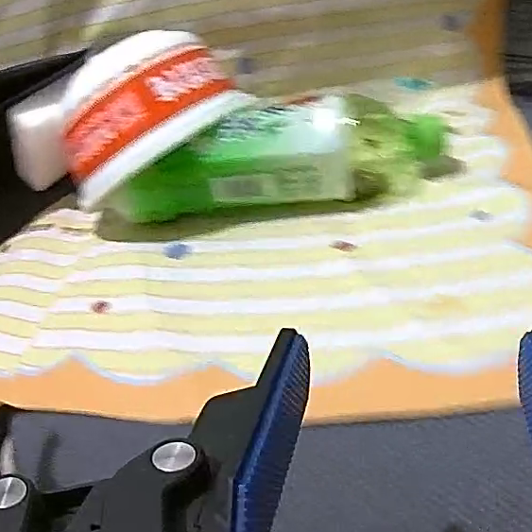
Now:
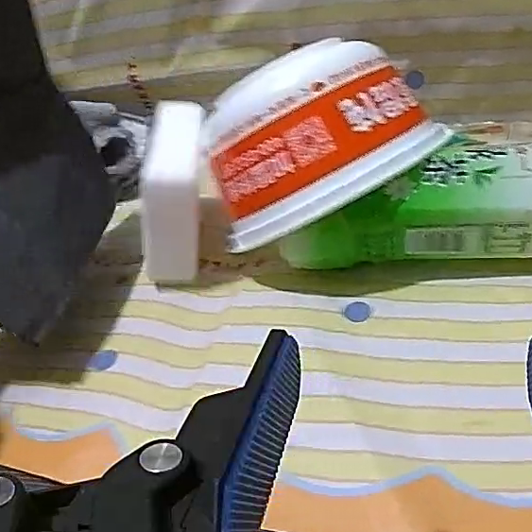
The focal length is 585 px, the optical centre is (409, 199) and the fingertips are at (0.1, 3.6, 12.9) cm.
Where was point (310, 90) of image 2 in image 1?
[126, 71]
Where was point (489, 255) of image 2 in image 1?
[290, 198]
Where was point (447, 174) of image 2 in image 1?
[240, 130]
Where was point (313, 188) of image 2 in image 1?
[129, 150]
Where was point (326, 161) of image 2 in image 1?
[138, 127]
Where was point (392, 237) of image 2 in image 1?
[201, 187]
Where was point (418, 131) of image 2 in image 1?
[218, 98]
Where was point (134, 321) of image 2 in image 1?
[8, 276]
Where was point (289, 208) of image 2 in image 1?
[113, 168]
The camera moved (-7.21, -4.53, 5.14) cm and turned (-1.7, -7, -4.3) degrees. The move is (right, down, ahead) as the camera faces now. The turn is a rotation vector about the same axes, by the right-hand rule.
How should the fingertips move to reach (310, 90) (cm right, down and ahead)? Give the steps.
Same point in image 1: (126, 71)
Lens distortion: too large to triangulate
Depth ≈ 27.6 cm
Right of the camera ≈ -4.8 cm
Down from the camera ≈ -5.3 cm
Offset = (right, down, depth) - fingertips = (-4.8, -5.3, 27.6) - (0.1, 3.6, 12.9) = (-4.9, -8.9, 14.7) cm
Between the fingers? no
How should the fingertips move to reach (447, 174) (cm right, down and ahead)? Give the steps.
Same point in image 1: (240, 130)
Lens distortion: small
With the camera's turn undone = (240, 130) rotated by (1.7, 7, 4.3) degrees = (321, 105)
Disparity in x = 321 - 447 = -126 px
Pixels from centre = 321 - 409 = -88 px
Depth = (focal length * move right - pixels from centre * move ahead) / disparity = (585 * (-7.21) - (-88) * 5.14) / (-126) = (-4217.85 - (-452.32)) / (-126) = -3765.53 / (-126) = 29.9 cm
Right of the camera = (x - centre x) * depth / focal length = (447 - 409) * 29.9 / 585 = 1.9 cm
Down from the camera = (y - centre y) * depth / focal length = (174 - 199) * 29.9 / 585 = -1.3 cm
Offset = (right, down, depth) - fingertips = (1.9, -1.3, 29.9) - (0.1, 3.6, 12.9) = (1.8, -4.9, 17.0) cm
Between the fingers? no
